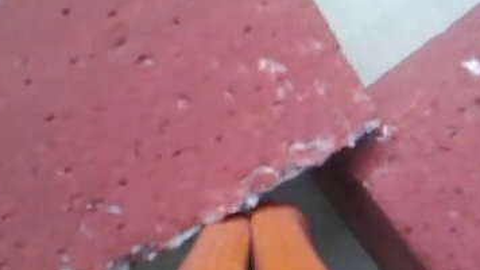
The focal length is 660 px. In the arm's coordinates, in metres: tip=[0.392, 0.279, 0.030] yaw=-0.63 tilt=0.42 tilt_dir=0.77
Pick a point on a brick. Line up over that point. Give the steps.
Brick: at (84, 54)
Spot straight below the gripper: (254, 252)
Gap right in the image: about -0.032 m
Gap up in the image: about 0.035 m
Image right, in the arm's axes = (cos(yaw), sin(yaw)) = (cos(-0.63), sin(-0.63)) = (0.808, -0.589)
Image up, in the arm's axes = (-sin(yaw), cos(yaw)) = (0.589, 0.808)
Move = gap right * image right + gap up * image up = -0.032 * (0.808, -0.589) + 0.035 * (0.589, 0.808) = (-0.005, 0.047) m
New position = tip + move = (0.392, 0.279) + (-0.005, 0.047) = (0.387, 0.326) m
Distance to move = sqrt((-0.005)^2 + 0.047^2) = 0.047 m
Lined up before the move (within 0.02 m)? 0.047 >= 0.02, so no
